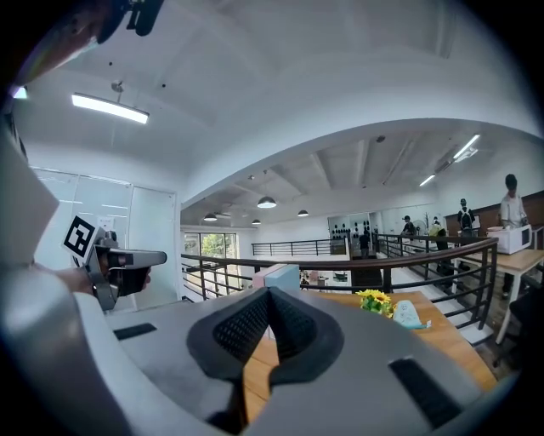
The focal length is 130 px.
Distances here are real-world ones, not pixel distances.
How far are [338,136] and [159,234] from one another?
3231mm

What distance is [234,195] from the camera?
19.415 feet

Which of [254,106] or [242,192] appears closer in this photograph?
[254,106]

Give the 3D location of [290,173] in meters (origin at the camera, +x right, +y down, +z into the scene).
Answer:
(0.698, -1.917, 4.662)

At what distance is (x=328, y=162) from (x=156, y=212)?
5.080m

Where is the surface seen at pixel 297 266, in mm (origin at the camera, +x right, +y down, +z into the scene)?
(136, 221, 647)

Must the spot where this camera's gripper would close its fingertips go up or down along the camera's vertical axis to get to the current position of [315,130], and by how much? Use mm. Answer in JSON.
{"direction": "up", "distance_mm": 962}

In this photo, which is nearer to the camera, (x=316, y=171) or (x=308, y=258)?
(x=316, y=171)

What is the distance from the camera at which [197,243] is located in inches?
235.11

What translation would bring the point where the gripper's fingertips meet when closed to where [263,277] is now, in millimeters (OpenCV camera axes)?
(-26, 166, 397)

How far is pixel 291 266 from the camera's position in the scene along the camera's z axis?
64.6cm

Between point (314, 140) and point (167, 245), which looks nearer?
point (314, 140)

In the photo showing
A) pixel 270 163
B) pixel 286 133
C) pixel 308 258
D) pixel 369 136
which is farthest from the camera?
pixel 308 258

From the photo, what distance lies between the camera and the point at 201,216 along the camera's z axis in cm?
574.5

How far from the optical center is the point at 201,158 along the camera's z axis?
7.400 ft

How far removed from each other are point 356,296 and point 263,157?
159.4 centimetres

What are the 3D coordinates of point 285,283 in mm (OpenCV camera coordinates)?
(58, 257, 526)

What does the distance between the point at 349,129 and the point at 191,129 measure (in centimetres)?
287.1

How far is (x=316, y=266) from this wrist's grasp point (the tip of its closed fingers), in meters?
1.081

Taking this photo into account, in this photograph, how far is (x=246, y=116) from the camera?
1.637 m

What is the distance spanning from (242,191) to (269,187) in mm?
1220

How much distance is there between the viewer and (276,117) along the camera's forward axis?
52.49 inches

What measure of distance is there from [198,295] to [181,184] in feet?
8.066

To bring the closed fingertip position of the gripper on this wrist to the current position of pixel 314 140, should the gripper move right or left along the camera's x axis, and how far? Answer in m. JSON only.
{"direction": "right", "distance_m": 0.420}

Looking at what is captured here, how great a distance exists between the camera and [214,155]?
78.17 inches

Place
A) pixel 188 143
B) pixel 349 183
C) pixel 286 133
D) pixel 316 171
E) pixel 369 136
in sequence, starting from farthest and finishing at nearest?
1. pixel 349 183
2. pixel 316 171
3. pixel 188 143
4. pixel 286 133
5. pixel 369 136

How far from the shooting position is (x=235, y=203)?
6.403 meters
